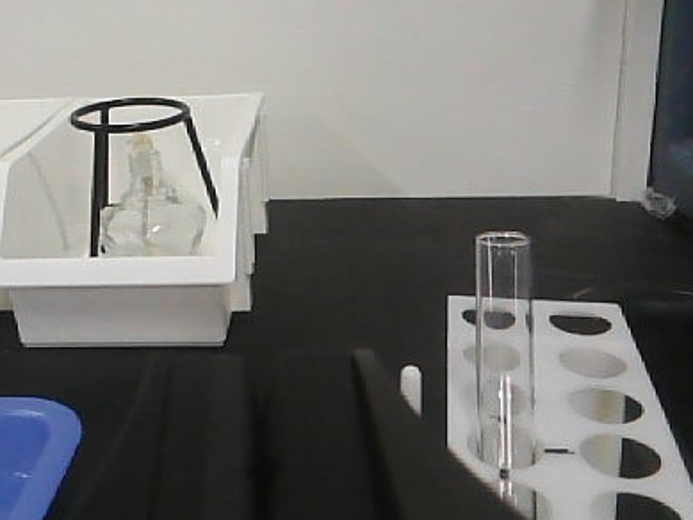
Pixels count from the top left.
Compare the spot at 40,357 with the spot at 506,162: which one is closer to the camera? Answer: spot at 40,357
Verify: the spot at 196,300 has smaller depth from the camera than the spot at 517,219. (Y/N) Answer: Y.
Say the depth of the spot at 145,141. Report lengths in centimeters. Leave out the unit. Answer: 56.0
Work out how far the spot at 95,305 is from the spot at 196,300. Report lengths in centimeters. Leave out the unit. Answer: 6.1
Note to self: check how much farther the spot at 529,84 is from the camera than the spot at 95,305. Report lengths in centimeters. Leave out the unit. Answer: 22.3
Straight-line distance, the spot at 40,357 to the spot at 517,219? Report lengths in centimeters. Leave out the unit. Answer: 39.0
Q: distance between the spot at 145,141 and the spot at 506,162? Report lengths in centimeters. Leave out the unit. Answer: 34.0
